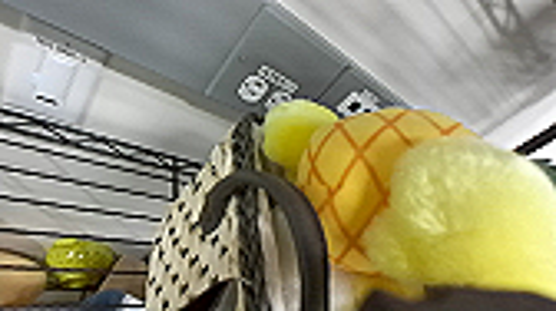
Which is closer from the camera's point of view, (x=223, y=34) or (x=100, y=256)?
(x=223, y=34)

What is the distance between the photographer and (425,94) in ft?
1.602

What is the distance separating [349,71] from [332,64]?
0.026m

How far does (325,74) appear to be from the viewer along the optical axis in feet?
1.213

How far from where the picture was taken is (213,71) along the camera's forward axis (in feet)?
1.090

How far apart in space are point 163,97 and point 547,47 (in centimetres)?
59.7

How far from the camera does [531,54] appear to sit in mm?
473

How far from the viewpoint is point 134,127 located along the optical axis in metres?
0.419

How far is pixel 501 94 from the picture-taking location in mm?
528

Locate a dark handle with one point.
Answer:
(309, 236)

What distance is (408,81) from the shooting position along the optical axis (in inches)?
18.10

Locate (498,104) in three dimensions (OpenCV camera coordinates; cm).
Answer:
(41.6, -11.1, 54.7)

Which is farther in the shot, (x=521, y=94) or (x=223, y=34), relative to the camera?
(x=521, y=94)

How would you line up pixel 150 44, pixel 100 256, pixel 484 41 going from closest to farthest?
pixel 150 44 < pixel 484 41 < pixel 100 256

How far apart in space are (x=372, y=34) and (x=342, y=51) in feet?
0.140

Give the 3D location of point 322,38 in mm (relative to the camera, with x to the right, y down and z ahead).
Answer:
(59, -153, 359)

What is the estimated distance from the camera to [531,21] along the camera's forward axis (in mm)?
426

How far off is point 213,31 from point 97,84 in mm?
167
